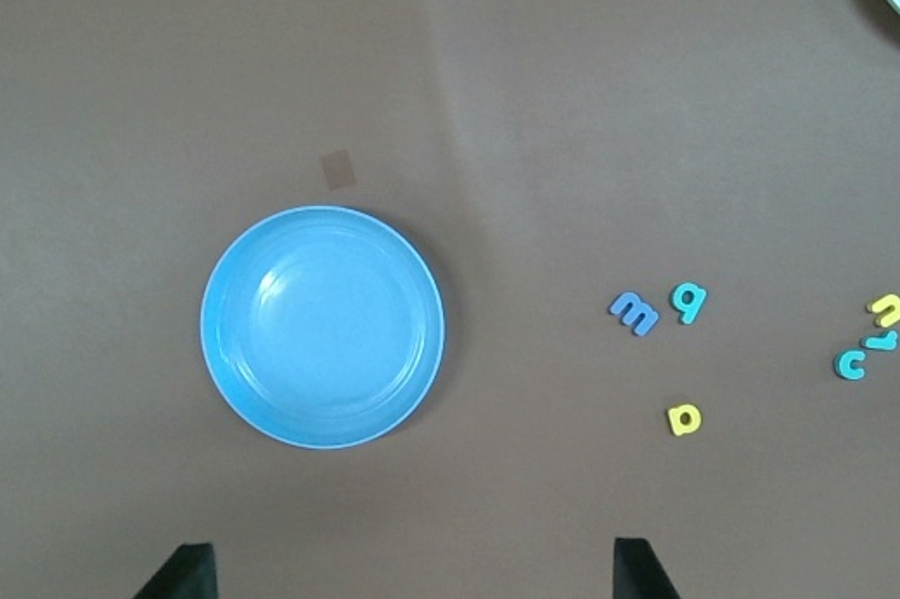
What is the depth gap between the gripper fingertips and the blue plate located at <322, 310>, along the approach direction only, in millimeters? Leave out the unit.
401
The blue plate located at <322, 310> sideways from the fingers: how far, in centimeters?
10.6 left
